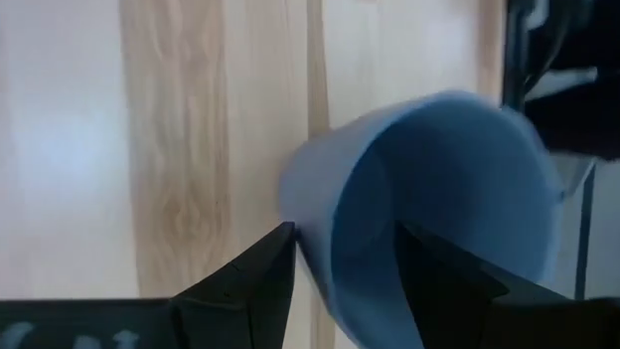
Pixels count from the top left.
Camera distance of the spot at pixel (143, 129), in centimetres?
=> 15 cm
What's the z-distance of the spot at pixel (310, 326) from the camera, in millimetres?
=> 189 mm
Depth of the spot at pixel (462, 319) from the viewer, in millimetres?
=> 65 mm
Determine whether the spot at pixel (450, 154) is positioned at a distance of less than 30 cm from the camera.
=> Yep
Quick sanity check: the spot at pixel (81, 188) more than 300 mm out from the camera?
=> Nope
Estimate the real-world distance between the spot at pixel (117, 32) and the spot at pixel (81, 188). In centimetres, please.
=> 7 cm
